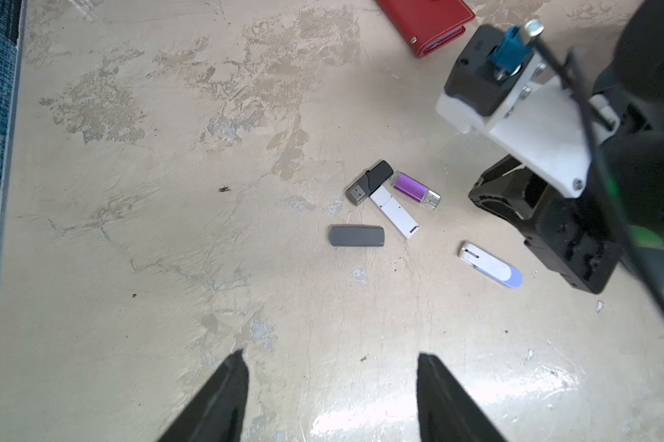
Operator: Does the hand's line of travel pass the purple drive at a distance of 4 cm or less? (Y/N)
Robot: N
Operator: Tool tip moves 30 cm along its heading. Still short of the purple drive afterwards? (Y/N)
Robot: N
